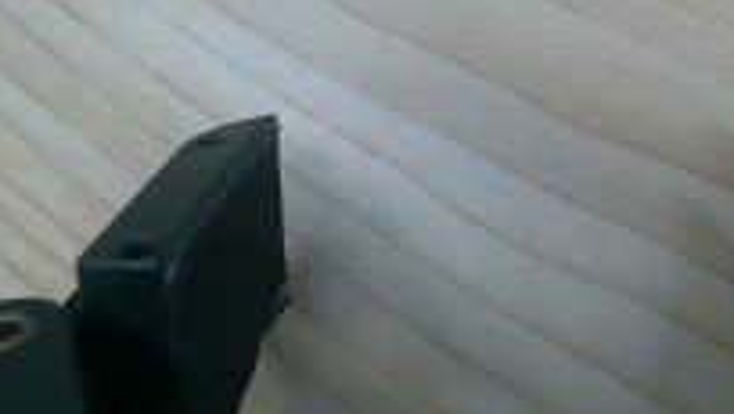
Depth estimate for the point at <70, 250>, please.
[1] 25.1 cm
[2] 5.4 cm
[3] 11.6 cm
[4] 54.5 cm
3
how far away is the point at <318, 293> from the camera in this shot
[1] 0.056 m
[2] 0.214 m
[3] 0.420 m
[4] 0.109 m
4
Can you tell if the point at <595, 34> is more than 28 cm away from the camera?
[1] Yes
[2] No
2
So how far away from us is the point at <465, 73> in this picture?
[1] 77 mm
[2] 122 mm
2
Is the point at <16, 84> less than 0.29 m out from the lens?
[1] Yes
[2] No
1
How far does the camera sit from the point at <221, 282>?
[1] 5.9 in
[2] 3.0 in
2
